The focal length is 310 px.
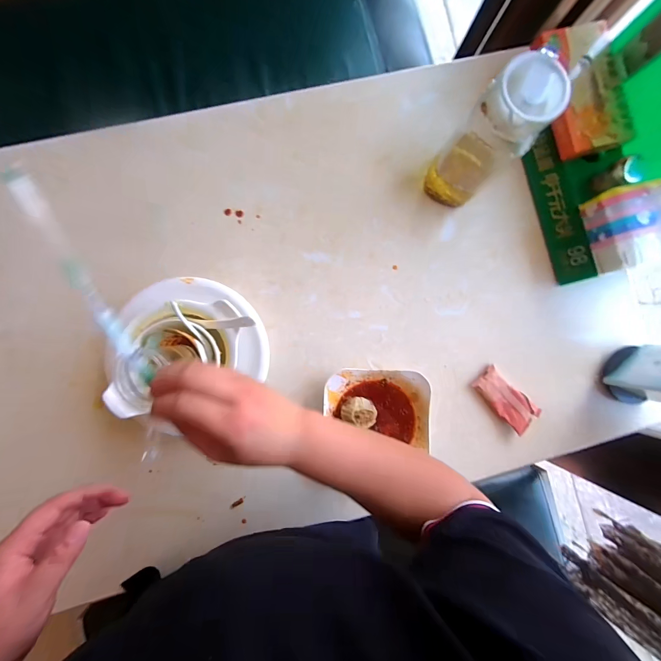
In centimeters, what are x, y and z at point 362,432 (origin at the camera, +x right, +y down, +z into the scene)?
(3.1, 10.1, 30.8)

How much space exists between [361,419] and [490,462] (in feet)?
0.817

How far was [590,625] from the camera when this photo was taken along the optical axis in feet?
0.603

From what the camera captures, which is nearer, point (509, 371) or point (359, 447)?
point (359, 447)

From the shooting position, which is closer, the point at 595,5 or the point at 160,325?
the point at 160,325

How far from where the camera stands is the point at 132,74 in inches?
30.73

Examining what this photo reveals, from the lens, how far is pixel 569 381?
1.746 feet

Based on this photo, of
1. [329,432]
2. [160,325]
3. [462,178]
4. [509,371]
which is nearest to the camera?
[329,432]

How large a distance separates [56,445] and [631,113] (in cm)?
109.3

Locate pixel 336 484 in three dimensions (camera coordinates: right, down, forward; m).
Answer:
(0.005, 0.141, 0.289)

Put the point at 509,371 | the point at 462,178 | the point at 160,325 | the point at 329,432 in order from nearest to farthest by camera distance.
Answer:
the point at 329,432 → the point at 160,325 → the point at 462,178 → the point at 509,371

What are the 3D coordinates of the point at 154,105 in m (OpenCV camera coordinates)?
(-0.450, -0.572, 0.799)

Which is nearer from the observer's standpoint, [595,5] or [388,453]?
[388,453]

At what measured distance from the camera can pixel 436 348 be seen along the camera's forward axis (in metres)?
0.525

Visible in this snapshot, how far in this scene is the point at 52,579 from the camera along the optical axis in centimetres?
23.6

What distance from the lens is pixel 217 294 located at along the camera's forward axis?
45.7cm

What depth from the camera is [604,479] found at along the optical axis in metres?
0.670

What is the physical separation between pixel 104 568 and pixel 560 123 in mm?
987

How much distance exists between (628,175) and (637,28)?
203 millimetres

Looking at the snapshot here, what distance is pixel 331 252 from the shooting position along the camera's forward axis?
0.515 meters

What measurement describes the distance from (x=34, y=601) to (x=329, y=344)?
0.395 m

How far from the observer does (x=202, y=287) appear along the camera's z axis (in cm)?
45.6

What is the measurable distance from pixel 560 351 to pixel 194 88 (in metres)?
1.005
